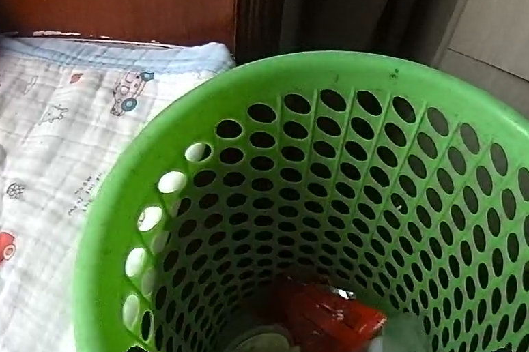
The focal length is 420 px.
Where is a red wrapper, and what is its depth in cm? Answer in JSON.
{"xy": [331, 324], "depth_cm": 34.7}
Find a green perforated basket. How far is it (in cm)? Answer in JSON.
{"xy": [358, 65], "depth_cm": 23.4}
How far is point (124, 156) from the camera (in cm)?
16.9
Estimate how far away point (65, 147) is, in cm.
23.1
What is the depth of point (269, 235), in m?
0.33
